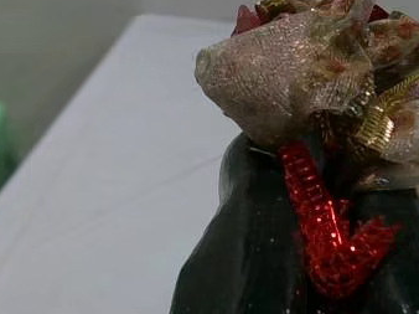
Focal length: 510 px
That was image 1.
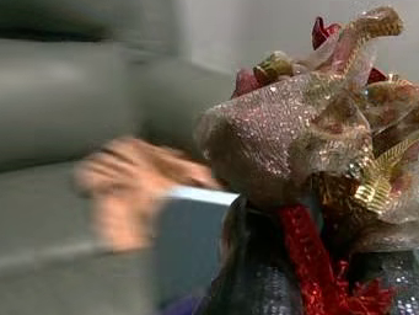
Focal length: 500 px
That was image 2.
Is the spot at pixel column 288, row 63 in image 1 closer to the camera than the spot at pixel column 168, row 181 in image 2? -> yes
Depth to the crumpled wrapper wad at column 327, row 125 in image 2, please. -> 7.0 cm
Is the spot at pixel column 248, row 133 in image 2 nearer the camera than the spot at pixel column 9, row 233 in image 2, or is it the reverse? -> the spot at pixel column 248, row 133 in image 2
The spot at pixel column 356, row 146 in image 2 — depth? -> 6.8 cm
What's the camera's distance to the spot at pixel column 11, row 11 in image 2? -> 95.6 cm
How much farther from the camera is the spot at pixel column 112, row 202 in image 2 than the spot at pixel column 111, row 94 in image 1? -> 38.5 cm
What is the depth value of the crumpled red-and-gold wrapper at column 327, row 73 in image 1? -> 6.8 cm
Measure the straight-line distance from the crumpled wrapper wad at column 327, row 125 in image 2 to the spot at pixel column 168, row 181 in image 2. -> 84.3 cm
